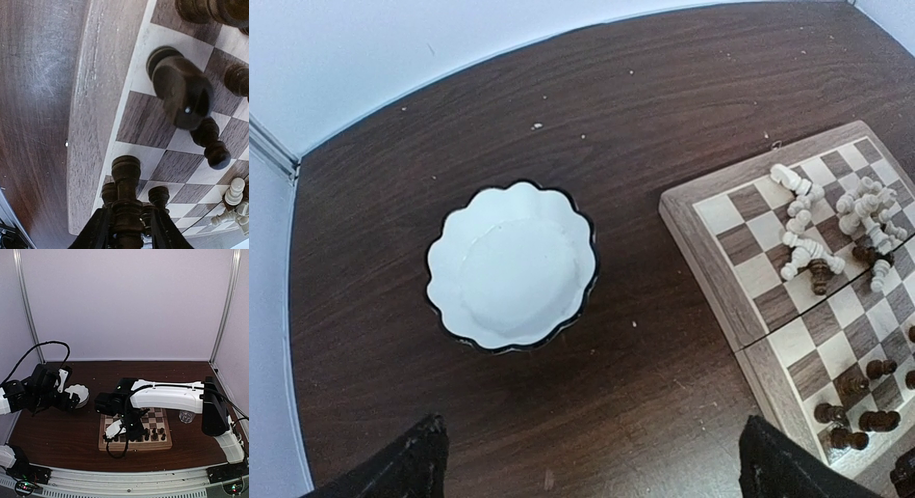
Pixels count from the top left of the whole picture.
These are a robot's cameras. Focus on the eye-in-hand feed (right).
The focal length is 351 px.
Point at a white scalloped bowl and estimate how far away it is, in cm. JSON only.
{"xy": [512, 264], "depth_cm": 29.0}
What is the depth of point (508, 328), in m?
0.270
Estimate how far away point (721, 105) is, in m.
0.357
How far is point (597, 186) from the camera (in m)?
0.326
